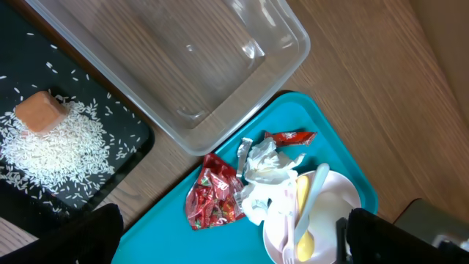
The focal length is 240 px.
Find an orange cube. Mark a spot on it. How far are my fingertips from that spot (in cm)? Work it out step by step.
Where the fingertips would meet: pixel (232, 217), depth ≈ 9.5 cm
Orange cube: pixel (40, 113), depth ≈ 27.0 cm
Ahead = object depth - fingertip depth = 27.0 - 9.5 = 17.5 cm
Right of the fingertips ≈ -22.2 cm
Down from the fingertips ≈ -5.6 cm
Total distance = √(ahead² + right² + down²) = √(17.5² + (-22.2)² + (-5.6)²) = 28.8 cm
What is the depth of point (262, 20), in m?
0.300
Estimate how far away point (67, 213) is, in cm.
31.4
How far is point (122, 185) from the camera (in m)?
0.331
